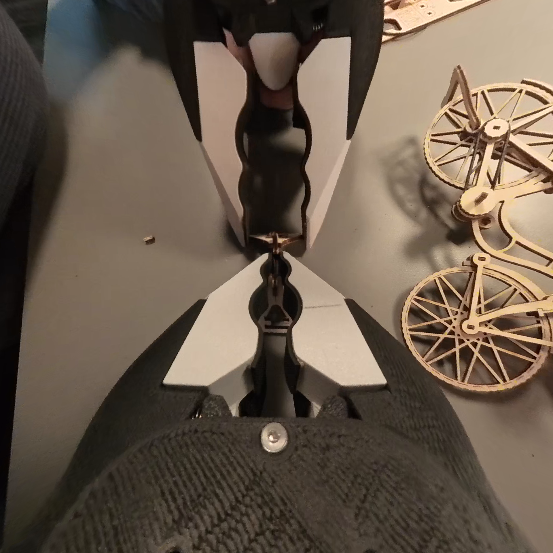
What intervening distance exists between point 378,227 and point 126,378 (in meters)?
0.16

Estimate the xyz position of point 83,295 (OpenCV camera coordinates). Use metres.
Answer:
(-0.135, 0.013, 0.162)

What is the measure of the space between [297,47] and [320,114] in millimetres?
43

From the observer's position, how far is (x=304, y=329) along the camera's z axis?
0.268ft

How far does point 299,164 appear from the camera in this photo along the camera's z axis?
0.18m

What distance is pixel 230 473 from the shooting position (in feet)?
0.15

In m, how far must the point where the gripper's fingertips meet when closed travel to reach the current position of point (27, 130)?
0.20

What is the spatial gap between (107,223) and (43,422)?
135 millimetres

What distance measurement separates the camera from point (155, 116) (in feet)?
0.66

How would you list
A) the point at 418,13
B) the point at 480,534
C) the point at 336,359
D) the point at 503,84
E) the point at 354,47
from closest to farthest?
the point at 480,534 → the point at 336,359 → the point at 354,47 → the point at 503,84 → the point at 418,13

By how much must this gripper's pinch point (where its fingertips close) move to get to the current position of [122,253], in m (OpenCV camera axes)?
(-0.112, -0.004, 0.016)

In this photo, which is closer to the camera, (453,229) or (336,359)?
(336,359)

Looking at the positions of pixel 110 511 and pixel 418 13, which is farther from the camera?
pixel 418 13

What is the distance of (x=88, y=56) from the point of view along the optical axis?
8.99 inches

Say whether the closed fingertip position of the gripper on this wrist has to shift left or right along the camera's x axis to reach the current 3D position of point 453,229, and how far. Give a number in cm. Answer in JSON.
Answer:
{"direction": "right", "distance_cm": 11.8}

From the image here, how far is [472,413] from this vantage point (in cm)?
12.6

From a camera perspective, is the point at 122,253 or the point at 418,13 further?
the point at 418,13

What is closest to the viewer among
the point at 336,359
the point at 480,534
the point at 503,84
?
the point at 480,534

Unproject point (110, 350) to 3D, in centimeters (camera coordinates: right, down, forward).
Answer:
(-10.8, 4.8, 15.1)

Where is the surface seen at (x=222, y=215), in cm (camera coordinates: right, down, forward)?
(-4.0, -4.5, 17.1)

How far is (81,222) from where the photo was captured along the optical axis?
0.18 m

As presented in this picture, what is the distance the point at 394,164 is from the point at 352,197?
0.04m

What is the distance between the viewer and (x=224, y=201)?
0.467 ft

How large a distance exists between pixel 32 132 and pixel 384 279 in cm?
27.2

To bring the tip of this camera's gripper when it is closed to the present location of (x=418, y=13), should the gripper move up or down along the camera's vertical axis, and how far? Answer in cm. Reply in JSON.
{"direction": "up", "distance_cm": 21.9}

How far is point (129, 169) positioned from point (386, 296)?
0.22m

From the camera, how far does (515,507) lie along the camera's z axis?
0.11m
